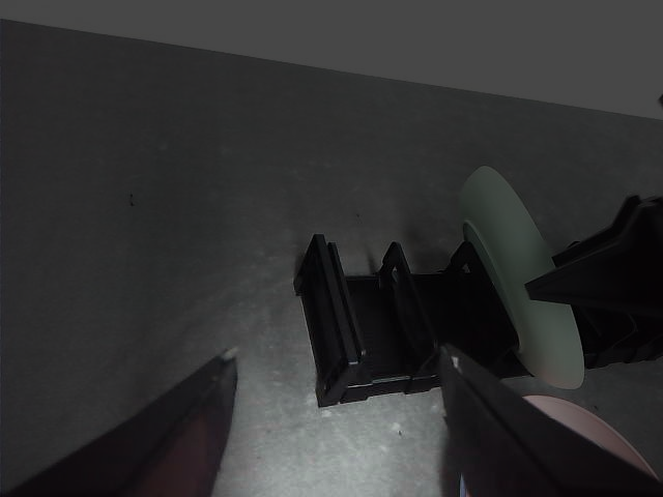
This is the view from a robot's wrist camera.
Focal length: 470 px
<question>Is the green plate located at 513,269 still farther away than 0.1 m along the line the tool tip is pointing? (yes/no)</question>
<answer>yes</answer>
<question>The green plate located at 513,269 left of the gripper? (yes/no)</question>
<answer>no</answer>
